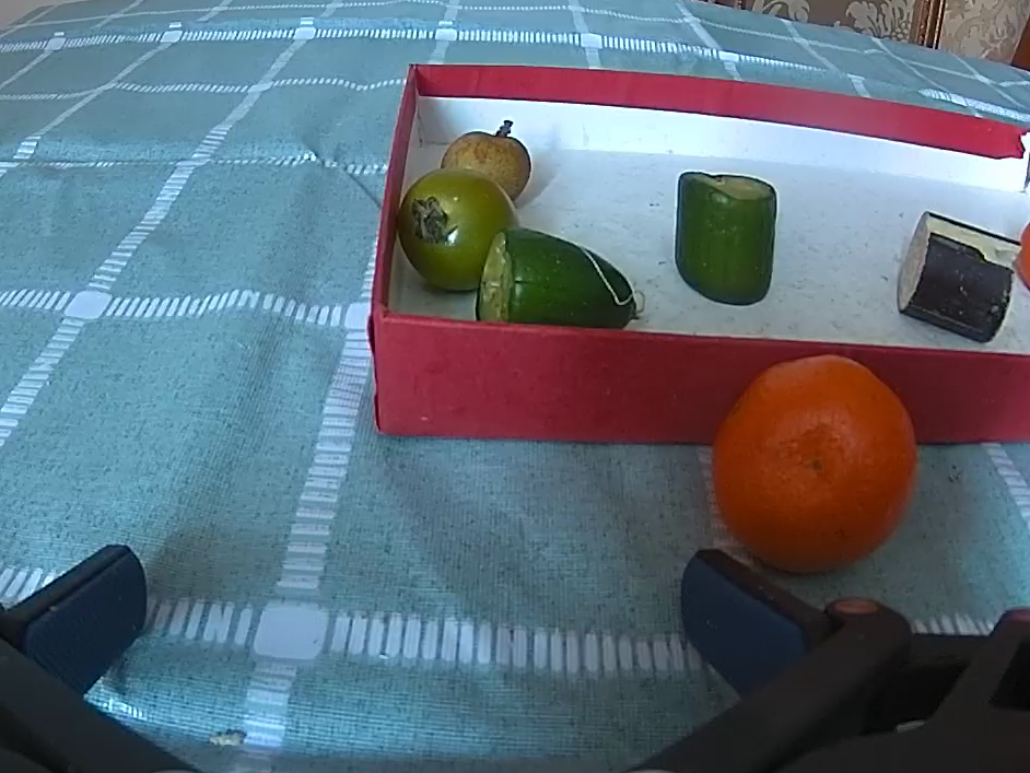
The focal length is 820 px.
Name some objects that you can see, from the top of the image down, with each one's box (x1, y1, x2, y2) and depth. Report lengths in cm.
- green tomato: [397, 168, 516, 291]; 21.6 cm
- green cucumber piece: [675, 172, 777, 305]; 22.2 cm
- green cucumber piece: [476, 227, 636, 329]; 19.4 cm

